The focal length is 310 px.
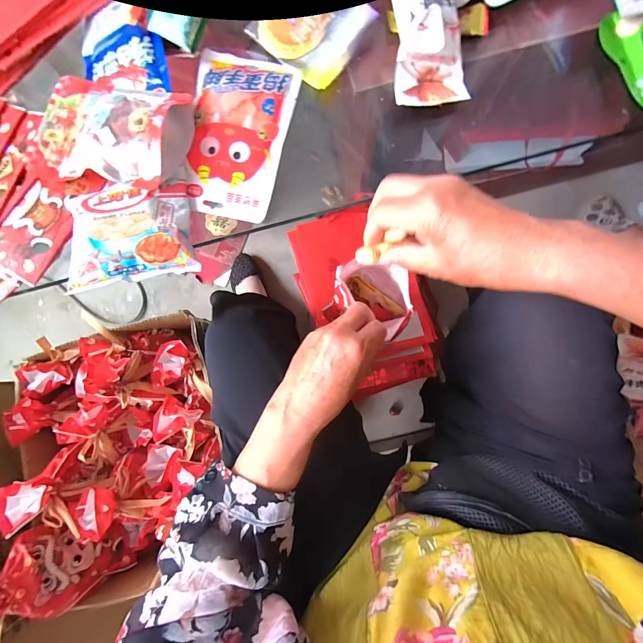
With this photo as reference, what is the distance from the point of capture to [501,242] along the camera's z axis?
0.196m

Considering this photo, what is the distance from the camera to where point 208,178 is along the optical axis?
13.19 inches

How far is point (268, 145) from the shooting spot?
1.091 ft

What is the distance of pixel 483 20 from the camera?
13.17 inches

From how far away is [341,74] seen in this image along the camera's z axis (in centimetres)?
34.0

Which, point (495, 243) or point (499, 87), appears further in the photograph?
point (499, 87)

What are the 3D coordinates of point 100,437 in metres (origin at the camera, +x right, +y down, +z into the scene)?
(-0.336, 0.177, 0.467)

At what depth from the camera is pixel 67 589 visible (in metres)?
0.418

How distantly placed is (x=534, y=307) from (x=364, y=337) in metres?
0.190

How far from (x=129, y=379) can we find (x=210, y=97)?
1.262 feet

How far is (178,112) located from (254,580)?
0.444m

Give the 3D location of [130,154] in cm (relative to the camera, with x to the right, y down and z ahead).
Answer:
(-19.4, -16.8, 31.1)

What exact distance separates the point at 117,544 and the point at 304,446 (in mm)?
440

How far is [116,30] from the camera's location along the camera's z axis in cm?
34.5

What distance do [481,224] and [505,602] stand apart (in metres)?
0.250

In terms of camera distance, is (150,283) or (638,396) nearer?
(638,396)

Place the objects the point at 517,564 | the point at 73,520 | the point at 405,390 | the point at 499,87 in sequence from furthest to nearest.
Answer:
the point at 405,390 > the point at 499,87 > the point at 73,520 > the point at 517,564

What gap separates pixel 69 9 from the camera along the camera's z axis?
1.193ft

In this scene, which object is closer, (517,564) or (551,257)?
(551,257)

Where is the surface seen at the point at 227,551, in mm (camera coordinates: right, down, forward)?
(-77, 188, 251)

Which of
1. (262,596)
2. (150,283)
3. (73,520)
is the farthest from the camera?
(150,283)

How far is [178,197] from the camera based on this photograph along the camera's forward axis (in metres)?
0.326

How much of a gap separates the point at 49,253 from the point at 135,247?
4.74 inches
